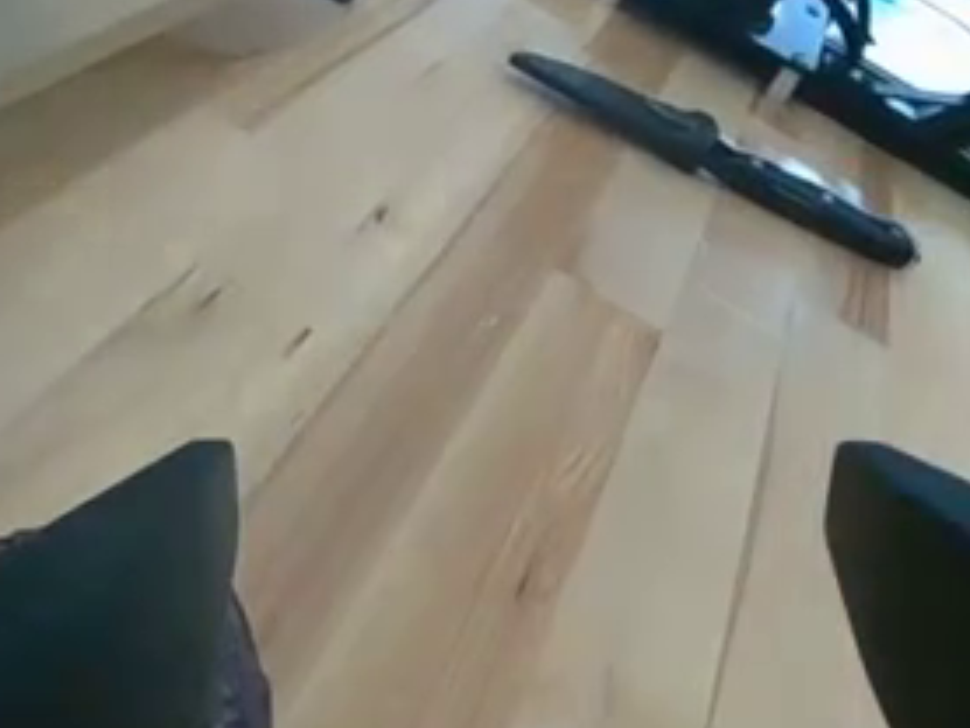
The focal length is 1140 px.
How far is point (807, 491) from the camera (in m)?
0.360
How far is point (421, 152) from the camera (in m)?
0.423
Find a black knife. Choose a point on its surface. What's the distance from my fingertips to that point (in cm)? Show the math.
Where the fingertips would meet: pixel (557, 494), depth ≈ 11.0 cm
Black knife: pixel (667, 127), depth ≈ 50.3 cm
Ahead = object depth − fingertip depth = 50.3 − 11.0 = 39.3 cm
Right of the fingertips ≈ 8.5 cm
Down from the fingertips ≈ -9.4 cm
Straight-line distance = √(ahead² + right² + down²) = √(39.3² + 8.5² + (-9.4)²) = 41.3 cm
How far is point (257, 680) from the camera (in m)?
0.189
